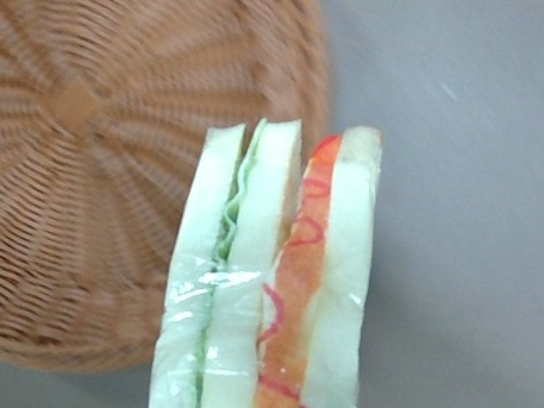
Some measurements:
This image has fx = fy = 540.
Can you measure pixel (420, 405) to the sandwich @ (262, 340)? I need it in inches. 9.8 inches
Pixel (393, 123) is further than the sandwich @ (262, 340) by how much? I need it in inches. 7.7 inches
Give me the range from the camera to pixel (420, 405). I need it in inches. 12.8 inches
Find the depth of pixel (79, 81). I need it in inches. 13.0 inches
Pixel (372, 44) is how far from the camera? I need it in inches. 12.3 inches
